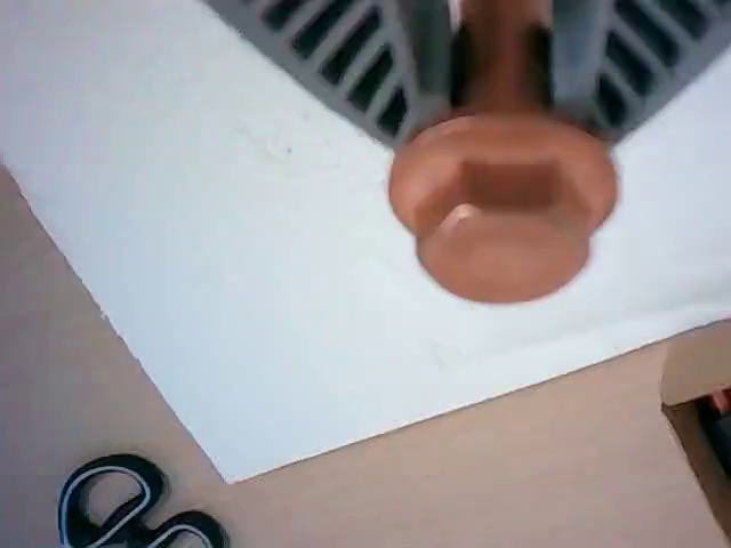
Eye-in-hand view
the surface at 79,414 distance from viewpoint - 32.3 cm
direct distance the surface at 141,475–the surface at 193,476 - 3.2 cm
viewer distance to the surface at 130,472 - 31.3 cm
